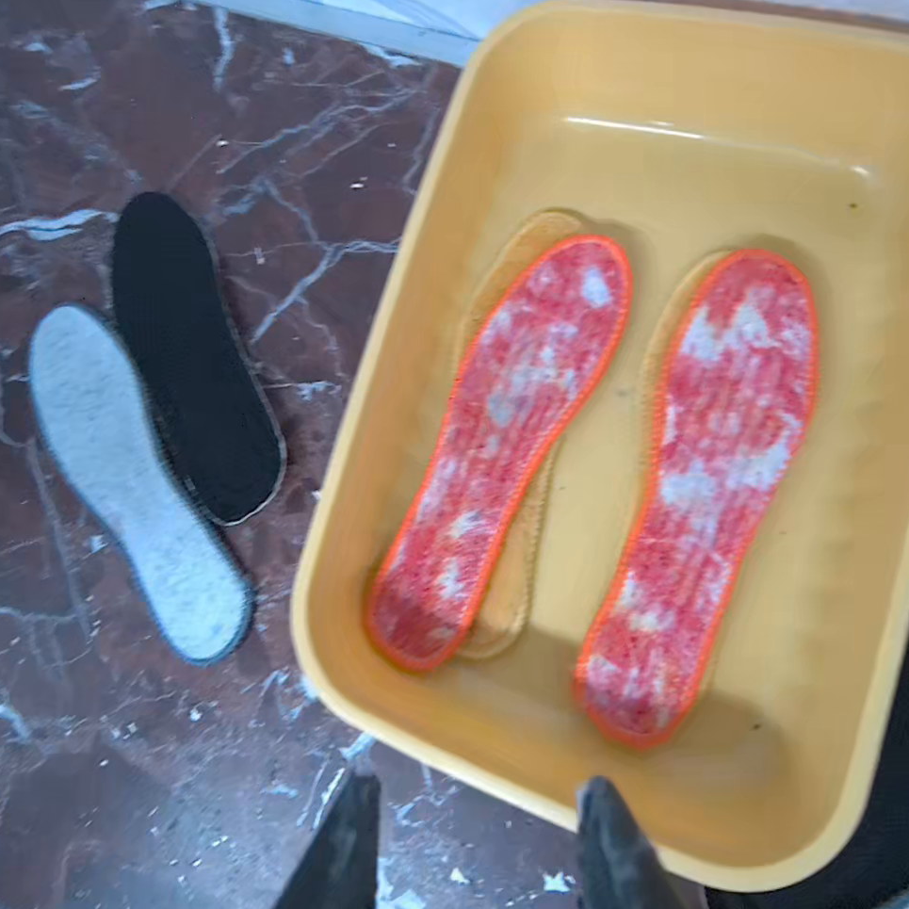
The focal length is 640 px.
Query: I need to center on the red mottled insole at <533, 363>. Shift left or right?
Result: right
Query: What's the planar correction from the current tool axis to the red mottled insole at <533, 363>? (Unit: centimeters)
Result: right by 3, down by 3
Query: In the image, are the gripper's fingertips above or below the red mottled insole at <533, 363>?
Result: below
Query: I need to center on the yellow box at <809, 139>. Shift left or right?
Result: right
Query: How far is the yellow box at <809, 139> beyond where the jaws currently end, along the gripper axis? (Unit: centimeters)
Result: 31
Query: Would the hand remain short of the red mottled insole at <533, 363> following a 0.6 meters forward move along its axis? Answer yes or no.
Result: no
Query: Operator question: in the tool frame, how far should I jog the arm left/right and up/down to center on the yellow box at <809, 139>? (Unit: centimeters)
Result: right by 18, up by 7
